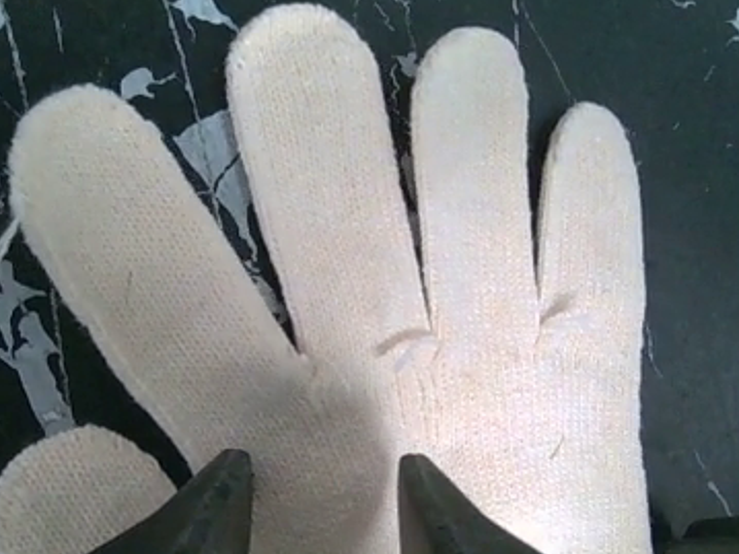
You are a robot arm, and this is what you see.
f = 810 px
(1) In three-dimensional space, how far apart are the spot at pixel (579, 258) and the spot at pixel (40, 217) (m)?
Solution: Just about 0.111 m.
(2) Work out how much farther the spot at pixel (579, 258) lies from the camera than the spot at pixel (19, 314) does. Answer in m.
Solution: 0.046 m more distance.
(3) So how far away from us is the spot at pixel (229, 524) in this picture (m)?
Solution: The camera is 0.121 m from the spot at pixel (229, 524).
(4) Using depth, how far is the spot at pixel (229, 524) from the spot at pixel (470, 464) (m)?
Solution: Looks like 0.061 m.
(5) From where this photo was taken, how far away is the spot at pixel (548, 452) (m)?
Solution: Somewhere near 0.171 m.
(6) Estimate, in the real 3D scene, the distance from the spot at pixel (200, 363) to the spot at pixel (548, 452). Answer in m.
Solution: Approximately 0.078 m.
